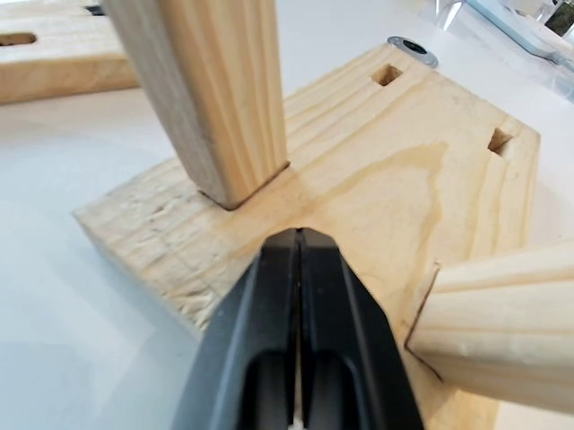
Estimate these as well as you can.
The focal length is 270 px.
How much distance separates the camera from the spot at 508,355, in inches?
approximately 2.6 inches
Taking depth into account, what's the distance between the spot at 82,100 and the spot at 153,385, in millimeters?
approximately 156 millimeters
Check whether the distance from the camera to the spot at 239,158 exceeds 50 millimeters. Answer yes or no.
yes
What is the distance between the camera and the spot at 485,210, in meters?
approximately 0.131 meters
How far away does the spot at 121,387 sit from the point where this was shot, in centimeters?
approximately 8.9 centimeters
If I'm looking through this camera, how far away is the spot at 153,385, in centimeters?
approximately 9.1 centimeters
